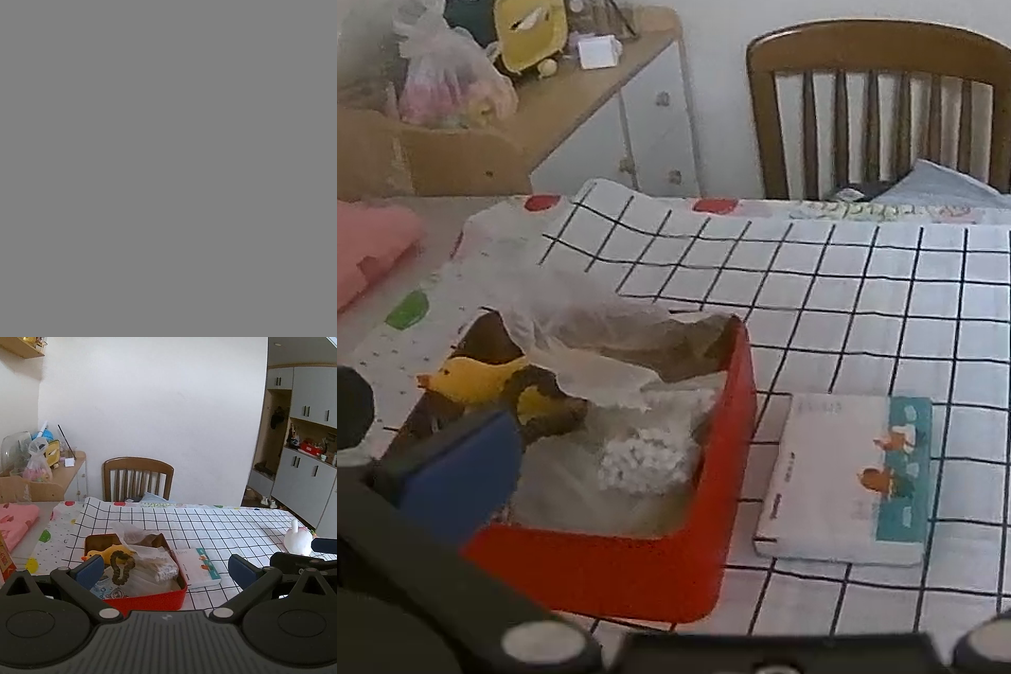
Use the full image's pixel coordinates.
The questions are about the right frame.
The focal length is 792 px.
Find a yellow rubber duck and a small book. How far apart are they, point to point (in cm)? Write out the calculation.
Yellow rubber duck: pixel (469, 379), depth ≈ 42.8 cm
Small book: pixel (851, 480), depth ≈ 39.9 cm
Difference in the image plane ≈ 22.2 cm
Depth difference = 42.8 - 39.9 = 2.9 cm
Distance = √(difference in the image plane² + depth difference²) = √(22.2² + 2.9²) = 22.4 cm
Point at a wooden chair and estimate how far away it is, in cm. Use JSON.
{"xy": [882, 103], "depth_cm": 130.5}
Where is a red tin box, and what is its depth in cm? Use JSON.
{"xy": [681, 560], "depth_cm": 32.9}
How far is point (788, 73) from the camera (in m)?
1.297
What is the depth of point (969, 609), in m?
0.340
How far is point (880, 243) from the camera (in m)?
0.656
